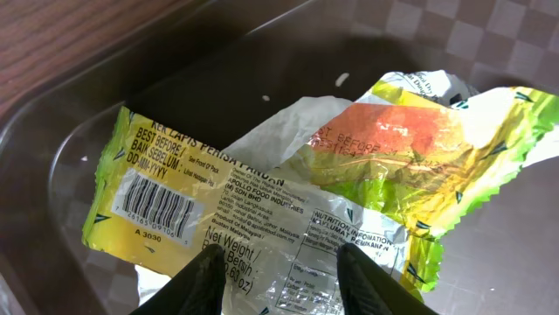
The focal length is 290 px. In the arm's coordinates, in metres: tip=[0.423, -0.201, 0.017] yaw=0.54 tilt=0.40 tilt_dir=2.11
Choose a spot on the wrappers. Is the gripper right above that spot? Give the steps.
Wrappers: at (288, 201)
Where the gripper would land: (279, 258)
Error right in the picture ≈ 0.003 m
Error up in the picture ≈ 0.020 m
Picture right, in the arm's axes = (cos(yaw), sin(yaw)) = (cos(0.54), sin(0.54)) = (0.858, 0.514)
Picture up, in the arm's axes = (-sin(yaw), cos(yaw)) = (-0.514, 0.858)
Move = error right × picture right + error up × picture up = 0.003 × (0.858, 0.514) + 0.020 × (-0.514, 0.858) = (-0.008, 0.019) m
Goal = tip + move = (0.423, -0.201) + (-0.008, 0.019) = (0.415, -0.182) m
Distance to move = √((-0.008)² + 0.019²) = 0.021 m
Lined up (within 0.02 m)? 0.021 ≥ 0.02, so no
